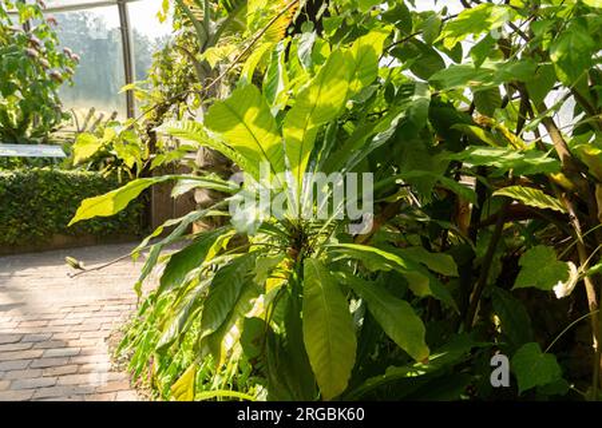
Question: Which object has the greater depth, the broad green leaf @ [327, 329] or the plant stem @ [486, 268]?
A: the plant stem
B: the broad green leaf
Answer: A

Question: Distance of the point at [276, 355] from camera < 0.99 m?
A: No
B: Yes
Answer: A

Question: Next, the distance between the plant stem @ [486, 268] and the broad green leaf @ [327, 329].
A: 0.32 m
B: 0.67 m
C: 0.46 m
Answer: B

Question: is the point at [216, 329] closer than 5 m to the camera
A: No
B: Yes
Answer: B

